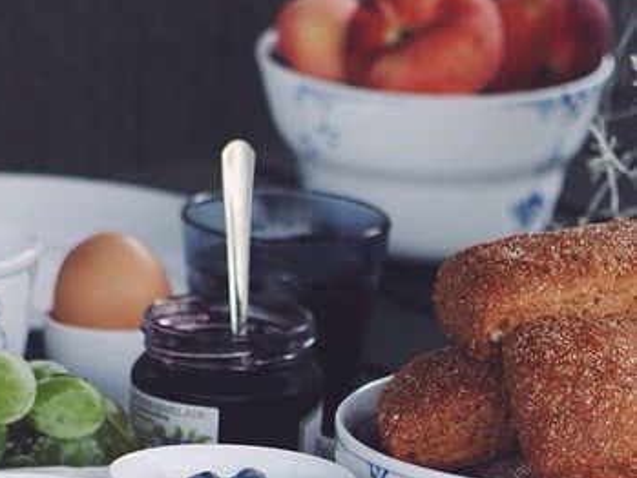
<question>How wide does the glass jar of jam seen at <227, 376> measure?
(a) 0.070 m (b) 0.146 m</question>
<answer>a</answer>
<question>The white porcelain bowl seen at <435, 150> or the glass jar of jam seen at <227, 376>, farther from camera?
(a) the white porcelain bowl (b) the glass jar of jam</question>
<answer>a</answer>
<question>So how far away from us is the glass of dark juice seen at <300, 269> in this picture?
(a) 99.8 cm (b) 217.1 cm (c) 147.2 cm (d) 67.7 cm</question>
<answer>c</answer>
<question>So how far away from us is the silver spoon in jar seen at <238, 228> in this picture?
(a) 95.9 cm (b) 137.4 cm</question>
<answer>b</answer>
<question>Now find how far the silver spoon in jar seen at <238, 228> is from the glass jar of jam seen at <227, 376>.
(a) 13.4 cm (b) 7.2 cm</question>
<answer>b</answer>
